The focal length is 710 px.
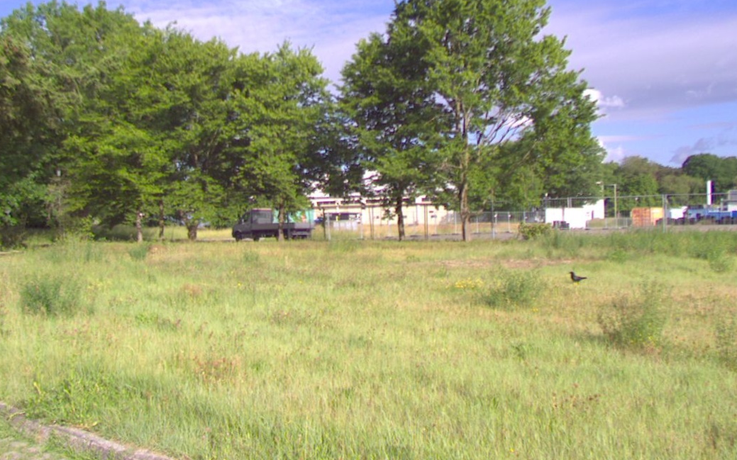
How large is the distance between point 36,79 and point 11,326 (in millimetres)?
15940

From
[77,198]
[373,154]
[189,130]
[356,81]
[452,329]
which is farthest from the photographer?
[189,130]

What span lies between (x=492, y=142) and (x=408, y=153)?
4162 millimetres

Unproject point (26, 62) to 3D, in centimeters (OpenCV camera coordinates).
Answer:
(-932, -446, 1826)

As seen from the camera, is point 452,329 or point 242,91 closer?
point 452,329

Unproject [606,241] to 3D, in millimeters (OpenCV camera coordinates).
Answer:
(7593, 339, 24032)

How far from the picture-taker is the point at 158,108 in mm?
39544

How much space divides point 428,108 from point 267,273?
56.1ft

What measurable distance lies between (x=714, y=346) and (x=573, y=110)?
2009 cm

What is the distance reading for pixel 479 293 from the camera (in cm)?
1297

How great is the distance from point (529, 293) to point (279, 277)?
6401mm

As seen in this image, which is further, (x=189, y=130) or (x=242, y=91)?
(x=189, y=130)

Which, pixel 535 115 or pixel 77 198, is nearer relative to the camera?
pixel 535 115

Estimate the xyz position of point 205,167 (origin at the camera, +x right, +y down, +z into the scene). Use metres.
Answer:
(-8.88, -3.29, 37.77)

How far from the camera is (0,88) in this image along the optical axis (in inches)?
778

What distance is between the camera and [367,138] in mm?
28449

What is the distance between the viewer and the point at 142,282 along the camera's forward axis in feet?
44.2

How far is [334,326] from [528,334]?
2401 millimetres

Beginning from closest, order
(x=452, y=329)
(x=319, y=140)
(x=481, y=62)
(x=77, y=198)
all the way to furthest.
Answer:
(x=452, y=329)
(x=481, y=62)
(x=319, y=140)
(x=77, y=198)

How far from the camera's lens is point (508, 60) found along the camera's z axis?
28.3 m

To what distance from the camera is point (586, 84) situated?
86.1ft

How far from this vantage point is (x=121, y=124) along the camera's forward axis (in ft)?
114

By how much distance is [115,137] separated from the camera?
31487 millimetres
